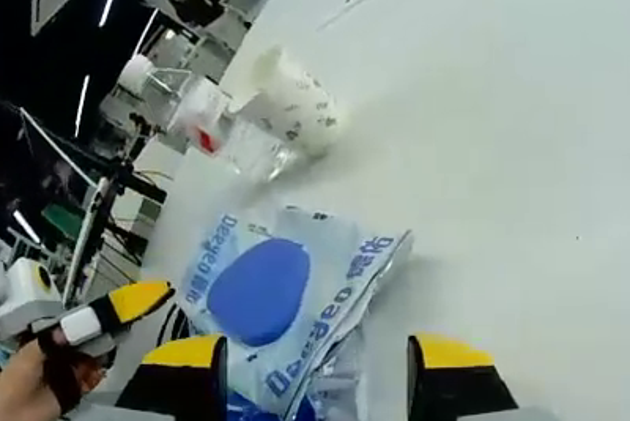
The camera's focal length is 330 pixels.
[request] Estimate the paper cup at (290, 104)'s real width, not how big it looks in the image. Give it in metres. Just the number.
[reply] 0.052
[request] What's the 3D distance the paper cup at (290, 104) to the bottle at (183, 103) (metres)? Just the number.
[reply] 0.097
